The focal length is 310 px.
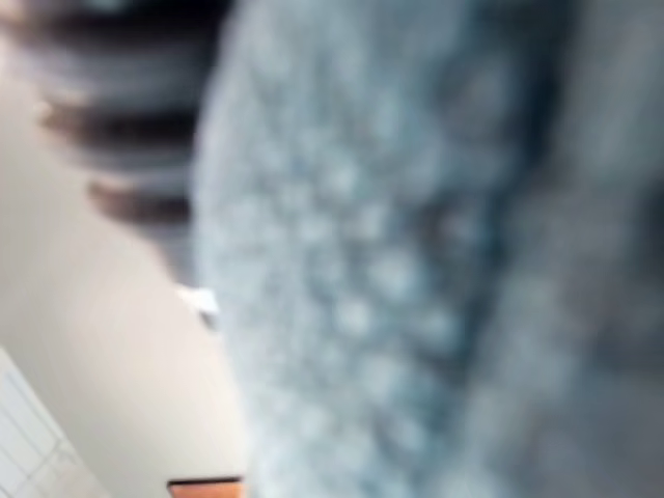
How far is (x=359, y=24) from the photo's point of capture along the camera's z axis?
38 millimetres

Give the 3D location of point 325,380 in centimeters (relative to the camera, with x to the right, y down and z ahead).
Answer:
(0.0, 2.0, 5.0)

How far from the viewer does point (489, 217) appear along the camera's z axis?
0.033 metres

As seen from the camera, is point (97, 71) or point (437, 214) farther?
point (97, 71)

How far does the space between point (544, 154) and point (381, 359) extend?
0.105ft

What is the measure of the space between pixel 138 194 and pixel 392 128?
3.04 inches

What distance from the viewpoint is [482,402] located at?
40 mm

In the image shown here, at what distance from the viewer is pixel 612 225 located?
2.4cm

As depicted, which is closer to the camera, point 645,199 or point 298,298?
point 645,199

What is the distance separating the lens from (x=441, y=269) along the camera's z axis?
0.032 meters

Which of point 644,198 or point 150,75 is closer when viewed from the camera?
point 644,198

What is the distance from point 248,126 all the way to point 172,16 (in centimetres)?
2.3

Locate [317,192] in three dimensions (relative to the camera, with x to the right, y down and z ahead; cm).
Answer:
(-0.1, -1.0, 4.9)

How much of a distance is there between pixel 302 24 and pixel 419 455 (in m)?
0.066

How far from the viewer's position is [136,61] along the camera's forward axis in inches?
2.12

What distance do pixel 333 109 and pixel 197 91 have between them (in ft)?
0.078

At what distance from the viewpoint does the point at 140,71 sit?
0.052m

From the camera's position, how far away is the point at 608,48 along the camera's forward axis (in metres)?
0.043

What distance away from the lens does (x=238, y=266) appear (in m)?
0.052

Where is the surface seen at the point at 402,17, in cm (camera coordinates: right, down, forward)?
(0.9, -2.9, 3.7)

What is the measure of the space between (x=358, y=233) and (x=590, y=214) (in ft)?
0.087
